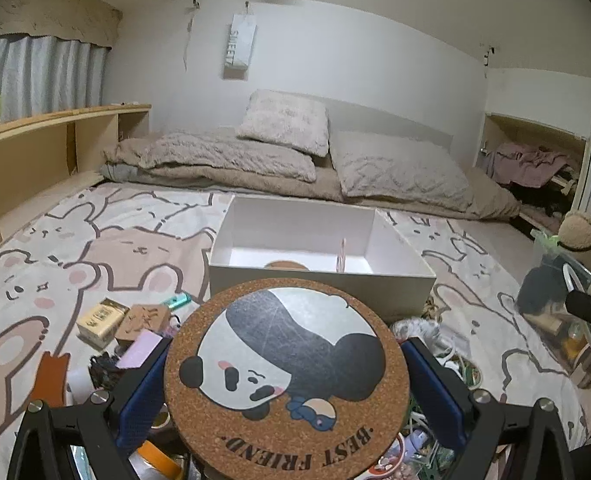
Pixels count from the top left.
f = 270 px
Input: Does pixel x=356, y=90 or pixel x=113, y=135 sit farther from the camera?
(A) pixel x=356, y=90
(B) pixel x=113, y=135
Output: A
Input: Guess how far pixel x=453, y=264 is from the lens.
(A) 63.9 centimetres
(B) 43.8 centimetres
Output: A
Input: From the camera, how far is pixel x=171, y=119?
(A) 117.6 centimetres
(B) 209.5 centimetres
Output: A
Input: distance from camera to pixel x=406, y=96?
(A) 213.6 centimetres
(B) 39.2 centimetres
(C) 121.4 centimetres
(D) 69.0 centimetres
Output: C
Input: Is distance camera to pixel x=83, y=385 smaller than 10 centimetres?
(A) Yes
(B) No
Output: B
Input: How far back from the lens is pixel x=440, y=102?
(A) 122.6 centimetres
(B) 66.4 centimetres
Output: A
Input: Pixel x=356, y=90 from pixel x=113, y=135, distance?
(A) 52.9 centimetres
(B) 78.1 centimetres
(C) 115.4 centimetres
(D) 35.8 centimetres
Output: C
